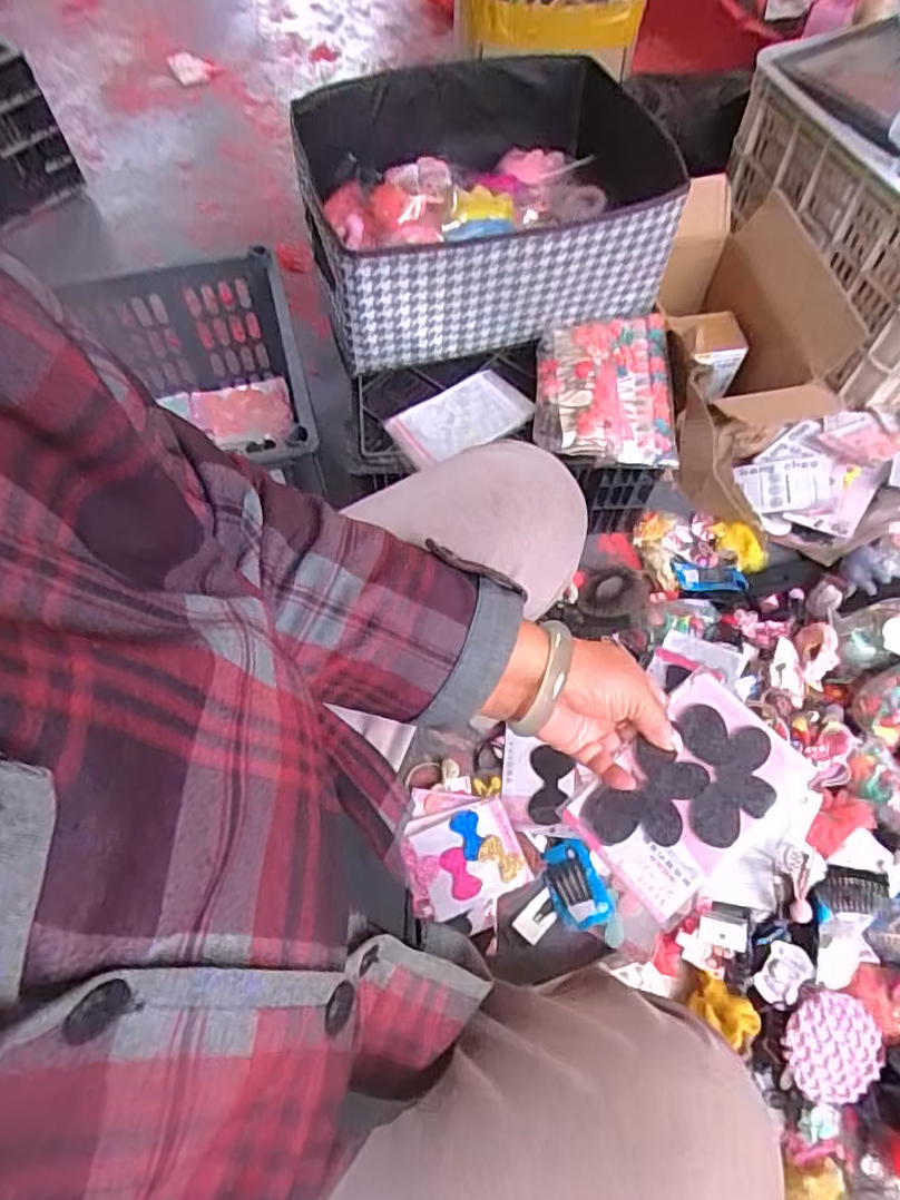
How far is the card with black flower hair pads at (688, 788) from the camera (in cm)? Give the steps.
Edges: (764, 722), (615, 880)
True span ~ 14.3 cm
Span in the image = sqrt((764 - 615)**2 + (880 - 722)**2) = 217 px
Focal length ~ 690 px
Distance = focal length * true span / span in the image = 690 * 14.3 / 217 = 45.5 cm
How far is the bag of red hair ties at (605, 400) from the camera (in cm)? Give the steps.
Edges: (613, 319), (613, 465)
True span ~ 17.6 cm
Span in the image = 465 - 319 = 146 px
Distance = focal length * true span / span in the image = 690 * 17.6 / 146 = 83.2 cm
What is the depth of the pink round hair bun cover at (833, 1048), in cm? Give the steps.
Edges: (834, 991), (834, 1108)
True span ~ 11.3 cm
Span in the image = 1108 - 991 = 117 px
Distance = focal length * true span / span in the image = 690 * 11.3 / 117 = 66.6 cm
